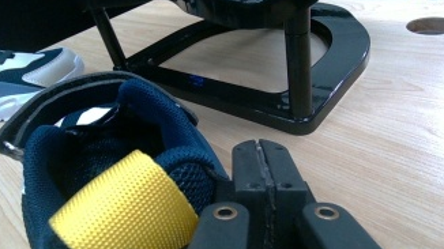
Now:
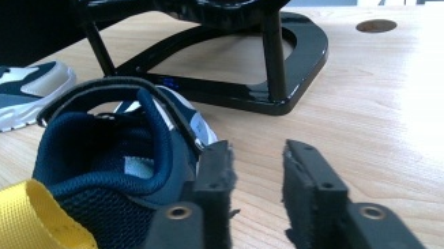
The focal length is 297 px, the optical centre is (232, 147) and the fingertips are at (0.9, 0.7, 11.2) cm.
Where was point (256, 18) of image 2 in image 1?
[278, 16]
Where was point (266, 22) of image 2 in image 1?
[290, 22]
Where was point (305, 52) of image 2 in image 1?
[341, 55]
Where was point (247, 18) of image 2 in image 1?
[266, 16]
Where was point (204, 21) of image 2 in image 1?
[215, 16]
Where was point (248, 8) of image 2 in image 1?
[268, 4]
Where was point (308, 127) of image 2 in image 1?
[334, 155]
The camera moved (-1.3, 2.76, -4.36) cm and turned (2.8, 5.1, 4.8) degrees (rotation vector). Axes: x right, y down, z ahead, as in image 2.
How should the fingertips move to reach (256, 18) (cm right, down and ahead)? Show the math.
Match in image 1: (278, 16)
Lens distortion: small
Corrected for the turn = (278, 16) rotated by (-2.8, -5.1, -4.8) degrees = (240, 32)
Parallax in x = 240 - 256 = -16 px
Pixels from centre = 240 - 232 = 8 px
Depth = (focal length * move right - pixels from centre * move ahead) / parallax = (297 * (-1.3) - 8 * (-4.36)) / (-16) = (-386.1 - (-34.88)) / (-16) = -351.22 / (-16) = 22.0 cm
Right of the camera = (x - centre x) * depth / focal length = (256 - 232) * 22.0 / 297 = 1.8 cm
Down from the camera = (y - centre y) * depth / focal length = (18 - 147) * 22.0 / 297 = -9.6 cm
From the fingertips = (right, down, depth) - fingertips = (1.8, -9.6, 22.0) - (0.9, 0.7, 11.2) = (0.9, -10.3, 10.8) cm
Would closing now pinch that exact spot? no
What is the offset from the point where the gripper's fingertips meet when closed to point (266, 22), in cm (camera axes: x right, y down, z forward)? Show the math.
Match in image 1: (290, 22)
Lens distortion: small
Corrected for the turn = (290, 22) rotated by (-2.8, -5.1, -4.8) degrees = (252, 37)
Parallax in y = 37 - 22 = 15 px
Pixels from centre = 37 - 147 = -110 px
Depth = (focal length * move down - pixels from centre * move ahead) / parallax = (297 * 2.76 - (-110) * (-4.36)) / 15 = (819.72 - 479.6) / 15 = 340.12 / 15 = 22.7 cm
Right of the camera = (x - centre x) * depth / focal length = (266 - 232) * 22.7 / 297 = 2.6 cm
Down from the camera = (y - centre y) * depth / focal length = (22 - 147) * 22.7 / 297 = -9.6 cm
From the fingertips = (right, down, depth) - fingertips = (2.6, -9.6, 22.7) - (0.9, 0.7, 11.2) = (1.7, -10.3, 11.5) cm
Would closing now pinch that exact spot? no
